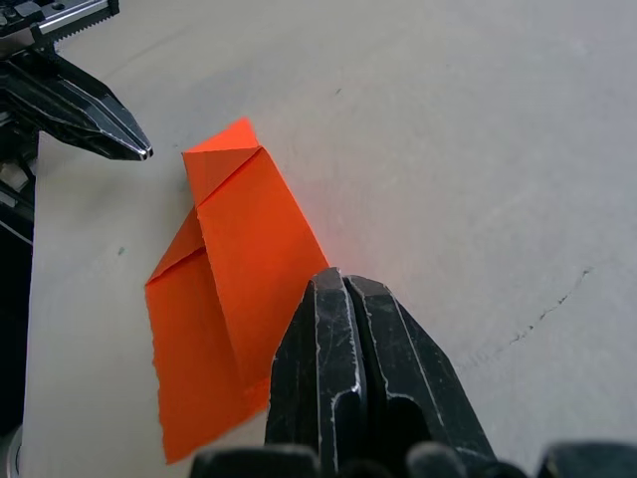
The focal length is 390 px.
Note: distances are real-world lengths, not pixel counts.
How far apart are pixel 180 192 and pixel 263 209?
70 mm

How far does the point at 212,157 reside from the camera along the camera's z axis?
0.519ft

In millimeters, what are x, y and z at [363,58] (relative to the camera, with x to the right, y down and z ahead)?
(23, -92, 201)

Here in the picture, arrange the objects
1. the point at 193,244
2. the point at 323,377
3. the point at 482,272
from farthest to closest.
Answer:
the point at 193,244
the point at 482,272
the point at 323,377

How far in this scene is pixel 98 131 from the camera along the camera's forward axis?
16.2 centimetres

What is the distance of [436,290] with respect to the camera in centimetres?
12.3

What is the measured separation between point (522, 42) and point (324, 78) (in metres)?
0.092

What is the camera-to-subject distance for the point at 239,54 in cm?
24.1

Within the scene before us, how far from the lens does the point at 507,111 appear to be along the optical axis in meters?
0.150

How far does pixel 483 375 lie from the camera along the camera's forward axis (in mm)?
105

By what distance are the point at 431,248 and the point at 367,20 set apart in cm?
14.9

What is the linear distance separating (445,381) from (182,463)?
0.290 ft

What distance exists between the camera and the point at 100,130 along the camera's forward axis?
16.2 cm

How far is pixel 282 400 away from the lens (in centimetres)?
6.0

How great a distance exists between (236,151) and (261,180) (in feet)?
0.069

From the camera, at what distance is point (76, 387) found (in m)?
0.141

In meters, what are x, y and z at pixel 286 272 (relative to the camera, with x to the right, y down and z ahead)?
(-0.010, 0.011, 0.117)

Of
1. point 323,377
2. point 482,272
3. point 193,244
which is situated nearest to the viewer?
point 323,377

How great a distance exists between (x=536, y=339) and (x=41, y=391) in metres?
0.169

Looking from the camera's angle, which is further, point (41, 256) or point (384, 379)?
point (41, 256)

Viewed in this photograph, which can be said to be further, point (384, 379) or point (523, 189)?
point (523, 189)

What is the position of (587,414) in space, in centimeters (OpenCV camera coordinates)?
(6.5, 4.3, 9.3)

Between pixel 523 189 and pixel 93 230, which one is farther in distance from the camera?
pixel 93 230
